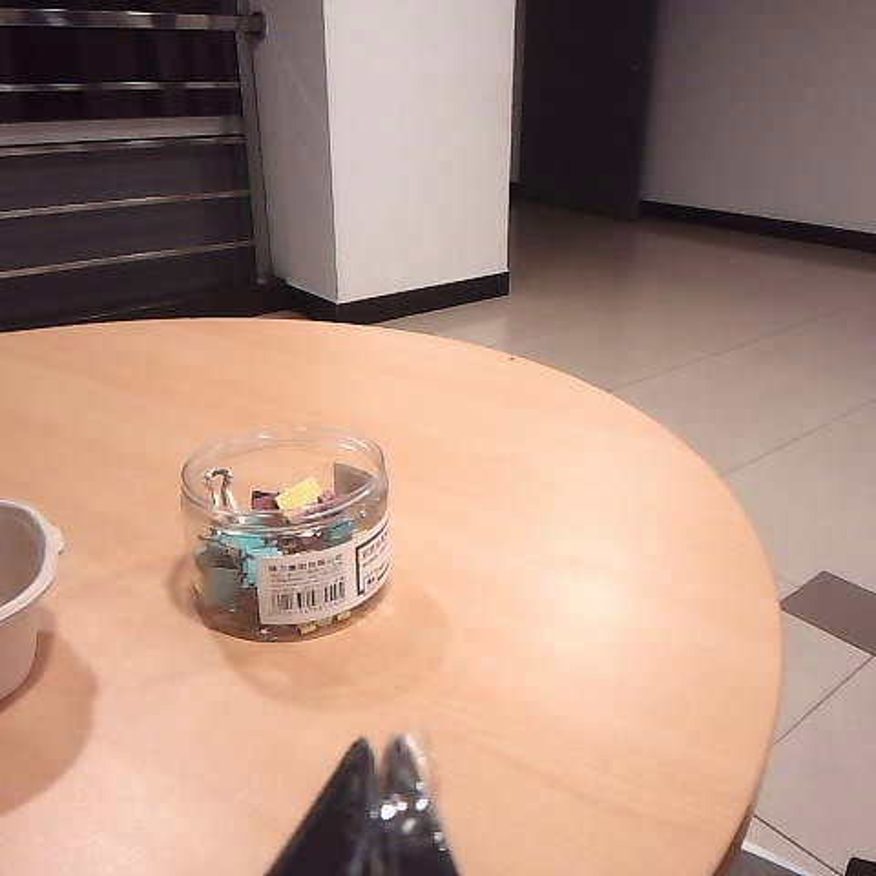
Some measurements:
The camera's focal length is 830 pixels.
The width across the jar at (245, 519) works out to 9 centimetres.
